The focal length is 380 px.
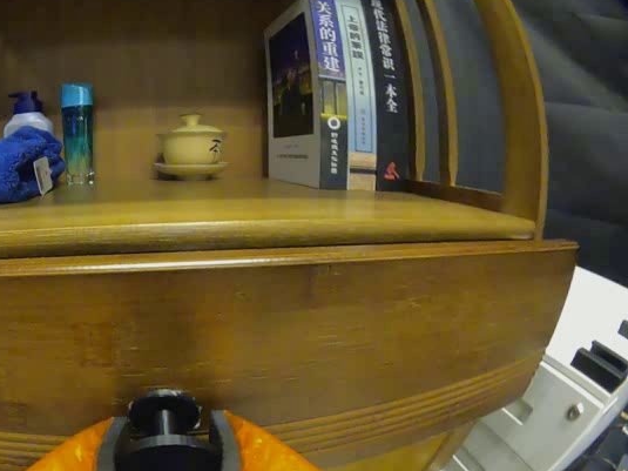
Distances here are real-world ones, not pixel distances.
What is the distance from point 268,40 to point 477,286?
0.464 meters

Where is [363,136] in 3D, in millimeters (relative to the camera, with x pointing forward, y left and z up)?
(407, -60, 120)

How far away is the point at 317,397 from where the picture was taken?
0.199 m

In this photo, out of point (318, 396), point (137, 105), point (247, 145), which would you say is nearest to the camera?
point (318, 396)

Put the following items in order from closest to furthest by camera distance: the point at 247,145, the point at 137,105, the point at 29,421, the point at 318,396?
the point at 29,421, the point at 318,396, the point at 137,105, the point at 247,145

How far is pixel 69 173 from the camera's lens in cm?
41.9

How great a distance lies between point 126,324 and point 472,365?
0.247 m

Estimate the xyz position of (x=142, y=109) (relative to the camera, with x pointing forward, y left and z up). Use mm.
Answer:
(486, 228, 214)

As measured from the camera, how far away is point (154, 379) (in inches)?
6.19

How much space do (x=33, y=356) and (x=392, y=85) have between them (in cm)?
44.2

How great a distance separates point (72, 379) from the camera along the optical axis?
0.139 metres

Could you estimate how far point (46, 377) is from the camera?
133mm

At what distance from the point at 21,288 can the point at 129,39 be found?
1.669ft

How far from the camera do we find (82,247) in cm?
15.5

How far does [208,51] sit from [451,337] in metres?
0.530

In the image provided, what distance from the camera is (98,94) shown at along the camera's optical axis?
454mm

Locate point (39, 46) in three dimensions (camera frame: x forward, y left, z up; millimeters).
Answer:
(398, 361, 345)

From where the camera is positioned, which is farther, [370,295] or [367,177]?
[367,177]

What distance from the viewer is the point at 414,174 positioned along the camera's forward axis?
0.429m

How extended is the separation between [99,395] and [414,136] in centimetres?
41.1

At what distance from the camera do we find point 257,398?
18.3cm

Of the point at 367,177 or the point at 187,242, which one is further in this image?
the point at 367,177

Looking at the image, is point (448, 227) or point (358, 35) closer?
point (448, 227)
